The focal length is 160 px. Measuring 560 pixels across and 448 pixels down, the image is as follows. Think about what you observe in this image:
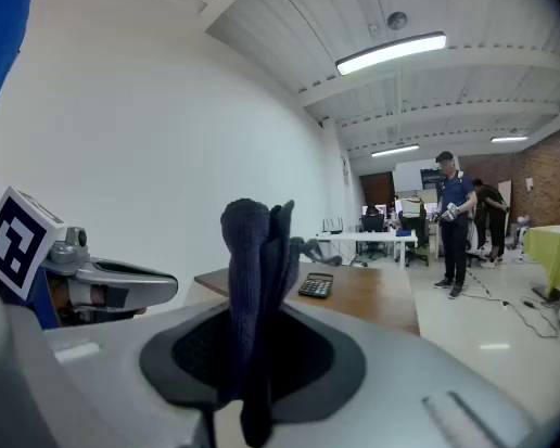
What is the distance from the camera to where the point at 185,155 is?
611 millimetres

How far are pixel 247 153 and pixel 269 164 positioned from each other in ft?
0.745

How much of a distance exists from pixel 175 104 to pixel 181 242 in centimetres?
63.4

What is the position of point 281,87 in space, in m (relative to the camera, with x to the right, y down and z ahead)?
(0.058, -1.407, 1.391)

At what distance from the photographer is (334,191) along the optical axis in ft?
7.410

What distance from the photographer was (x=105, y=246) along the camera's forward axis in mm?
356

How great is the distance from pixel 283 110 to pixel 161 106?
120.1cm

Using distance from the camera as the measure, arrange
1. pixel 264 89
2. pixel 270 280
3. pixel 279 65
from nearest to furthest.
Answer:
pixel 270 280 < pixel 264 89 < pixel 279 65

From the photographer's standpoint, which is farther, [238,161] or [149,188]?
[238,161]

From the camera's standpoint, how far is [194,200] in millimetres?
660

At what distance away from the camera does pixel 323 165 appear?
86.96 inches

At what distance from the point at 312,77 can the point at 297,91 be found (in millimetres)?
327

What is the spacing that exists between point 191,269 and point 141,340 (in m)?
0.683

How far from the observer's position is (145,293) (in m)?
0.118

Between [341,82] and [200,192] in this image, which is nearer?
[200,192]

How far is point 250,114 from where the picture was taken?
3.214 feet

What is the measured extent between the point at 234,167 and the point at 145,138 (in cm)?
48.5

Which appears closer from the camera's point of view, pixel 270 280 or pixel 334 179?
pixel 270 280

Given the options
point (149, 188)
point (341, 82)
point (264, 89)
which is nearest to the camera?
point (149, 188)

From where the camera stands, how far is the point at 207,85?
68.2cm

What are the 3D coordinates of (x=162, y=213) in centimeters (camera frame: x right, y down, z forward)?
(-45.5, -4.0, 53.6)

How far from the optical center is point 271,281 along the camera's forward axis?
0.083 m

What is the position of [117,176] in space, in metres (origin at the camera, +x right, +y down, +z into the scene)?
(-0.551, -0.163, 0.386)
